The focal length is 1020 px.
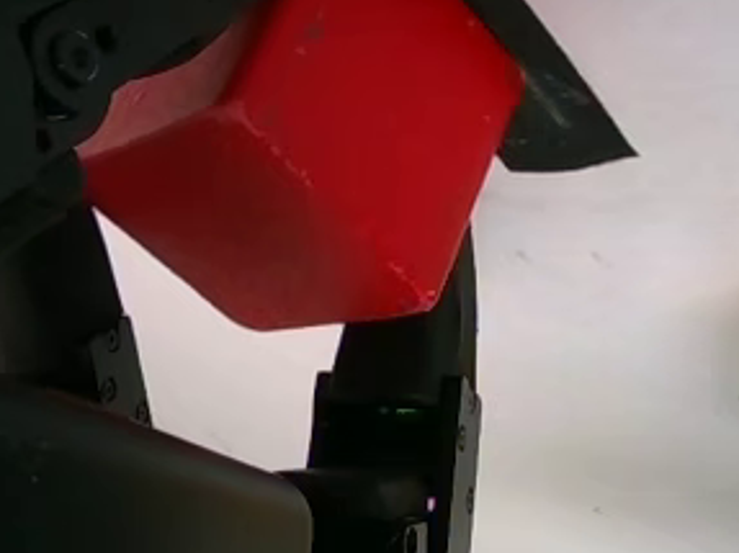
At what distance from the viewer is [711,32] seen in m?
0.15

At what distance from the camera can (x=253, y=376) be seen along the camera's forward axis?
0.43m

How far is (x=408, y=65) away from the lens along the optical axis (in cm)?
14.6

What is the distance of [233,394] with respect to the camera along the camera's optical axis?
0.47m

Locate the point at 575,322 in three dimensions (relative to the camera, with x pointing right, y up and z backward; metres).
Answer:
(0.049, -0.011, -0.256)

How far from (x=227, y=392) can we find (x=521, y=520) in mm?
141

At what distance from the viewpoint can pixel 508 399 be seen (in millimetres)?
325

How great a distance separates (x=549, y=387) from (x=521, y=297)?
0.168ft

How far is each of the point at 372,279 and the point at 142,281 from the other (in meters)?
0.26

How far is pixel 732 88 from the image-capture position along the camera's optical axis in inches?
6.39

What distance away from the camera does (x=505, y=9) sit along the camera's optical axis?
166mm

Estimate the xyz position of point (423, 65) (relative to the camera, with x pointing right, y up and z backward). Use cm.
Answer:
(0.8, 3.1, -15.0)

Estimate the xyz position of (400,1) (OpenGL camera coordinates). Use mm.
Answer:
(4, 41, -152)

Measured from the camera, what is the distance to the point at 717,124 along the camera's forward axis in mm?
171

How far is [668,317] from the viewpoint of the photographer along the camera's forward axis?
0.23 m
